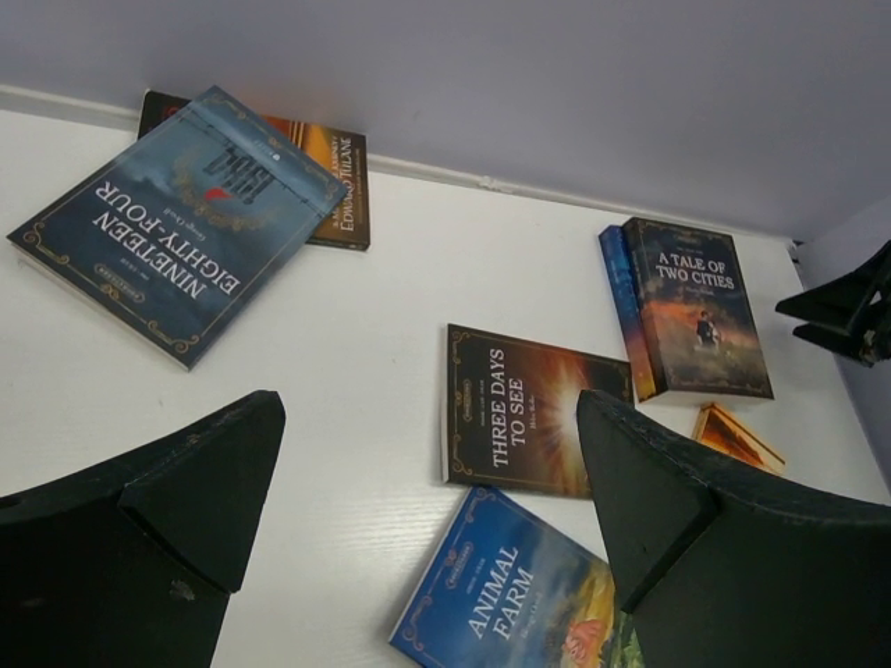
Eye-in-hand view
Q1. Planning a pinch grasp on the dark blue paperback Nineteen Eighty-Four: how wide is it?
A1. 146 millimetres

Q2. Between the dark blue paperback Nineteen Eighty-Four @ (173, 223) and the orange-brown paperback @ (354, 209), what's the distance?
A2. 157 millimetres

